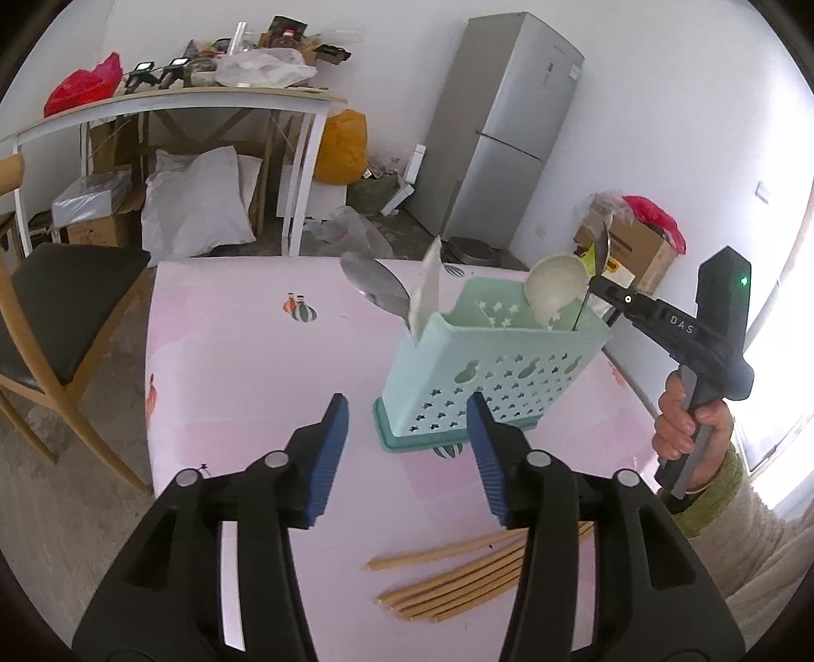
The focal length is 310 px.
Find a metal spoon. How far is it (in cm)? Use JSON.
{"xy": [377, 290], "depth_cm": 20.9}
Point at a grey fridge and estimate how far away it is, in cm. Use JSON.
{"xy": [509, 133], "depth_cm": 150.8}
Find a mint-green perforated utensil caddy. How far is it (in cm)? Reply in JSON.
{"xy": [488, 376], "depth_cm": 21.1}
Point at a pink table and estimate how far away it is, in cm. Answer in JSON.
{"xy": [239, 357], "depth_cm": 27.0}
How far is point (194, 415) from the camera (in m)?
0.207
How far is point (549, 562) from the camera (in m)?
0.044
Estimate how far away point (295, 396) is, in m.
0.261
